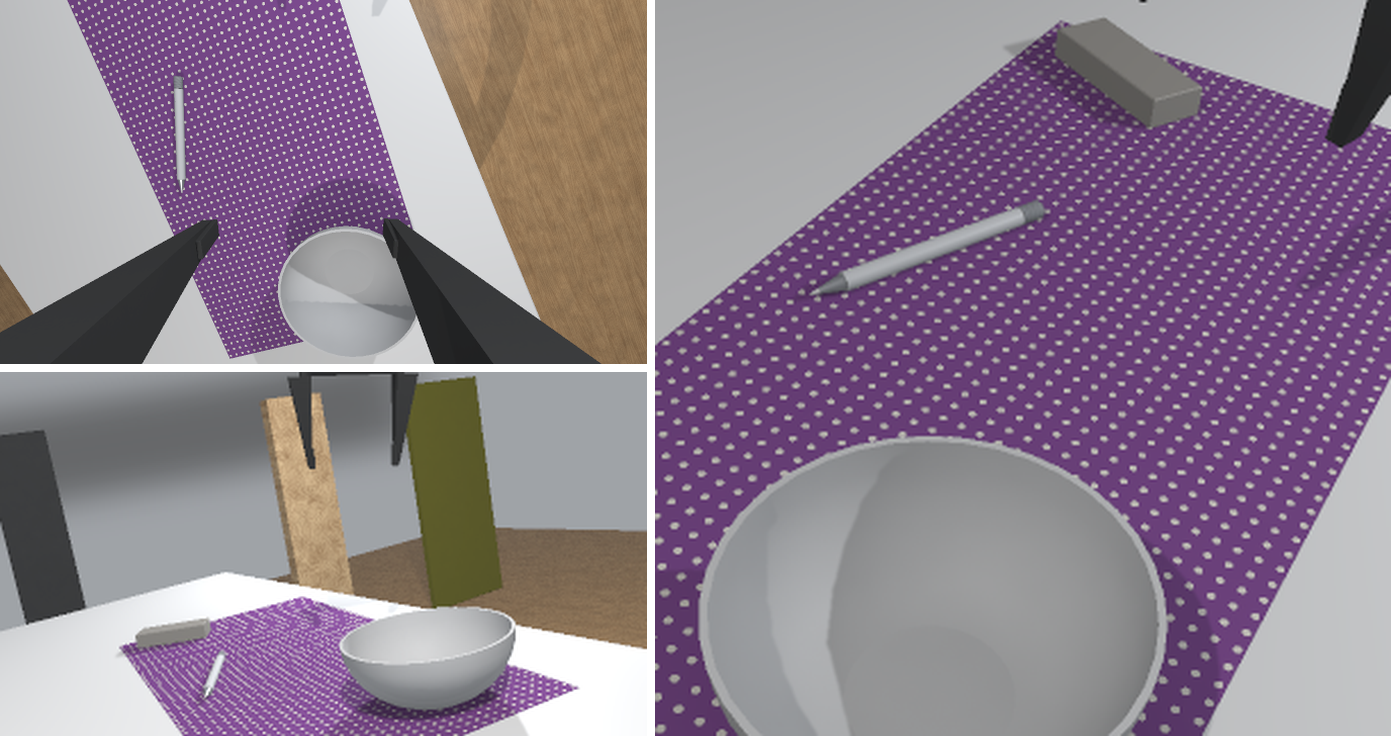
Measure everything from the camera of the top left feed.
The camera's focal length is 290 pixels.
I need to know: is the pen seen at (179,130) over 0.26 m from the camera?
yep
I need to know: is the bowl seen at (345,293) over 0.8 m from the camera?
nope
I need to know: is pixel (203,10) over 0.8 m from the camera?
nope
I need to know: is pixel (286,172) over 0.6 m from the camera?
nope
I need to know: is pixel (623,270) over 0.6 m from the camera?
yep
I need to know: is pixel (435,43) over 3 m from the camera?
nope
